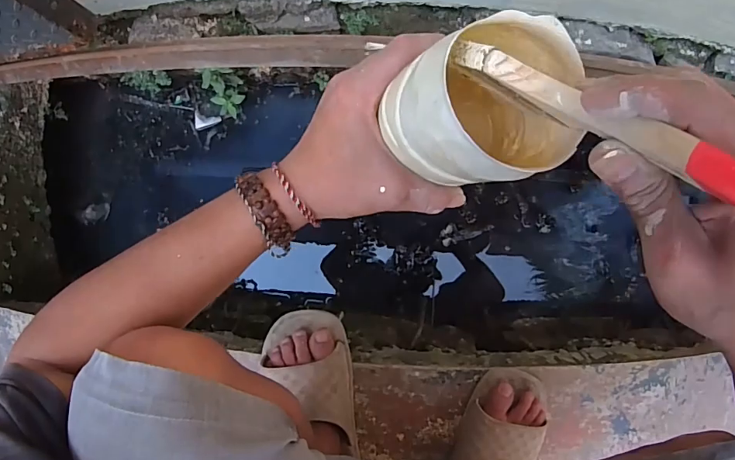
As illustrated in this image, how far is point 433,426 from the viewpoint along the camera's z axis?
1.854ft

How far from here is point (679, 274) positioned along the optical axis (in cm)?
14.3

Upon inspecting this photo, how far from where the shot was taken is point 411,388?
1.867ft

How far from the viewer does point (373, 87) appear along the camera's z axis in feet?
0.872

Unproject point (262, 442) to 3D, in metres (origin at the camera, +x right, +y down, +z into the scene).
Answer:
(-0.051, 0.106, 0.217)

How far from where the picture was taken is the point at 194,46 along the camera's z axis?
1.740ft

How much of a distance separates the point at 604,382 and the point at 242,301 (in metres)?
0.598

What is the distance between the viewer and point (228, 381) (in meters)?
0.233

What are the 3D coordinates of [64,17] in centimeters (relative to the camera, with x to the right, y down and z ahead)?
(-31.3, -21.9, 38.6)

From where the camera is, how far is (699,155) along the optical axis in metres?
0.117

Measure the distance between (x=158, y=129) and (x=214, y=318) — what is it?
1.382 ft

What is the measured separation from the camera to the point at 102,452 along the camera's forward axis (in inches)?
6.74

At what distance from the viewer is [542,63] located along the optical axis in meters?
0.242

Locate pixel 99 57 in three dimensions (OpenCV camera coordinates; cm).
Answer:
(-36.4, -23.3, 54.6)
